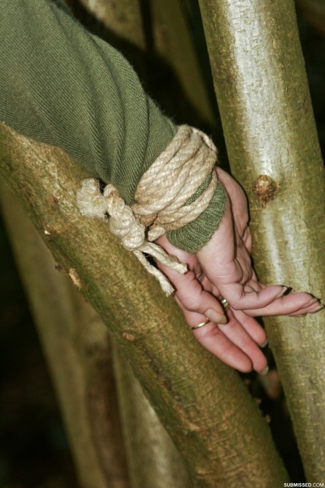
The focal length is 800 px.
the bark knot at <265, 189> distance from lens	69 cm
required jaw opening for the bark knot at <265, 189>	2 cm
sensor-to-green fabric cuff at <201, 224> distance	67 cm
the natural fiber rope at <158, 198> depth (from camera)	66 cm
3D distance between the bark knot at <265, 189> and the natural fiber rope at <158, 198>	10 cm
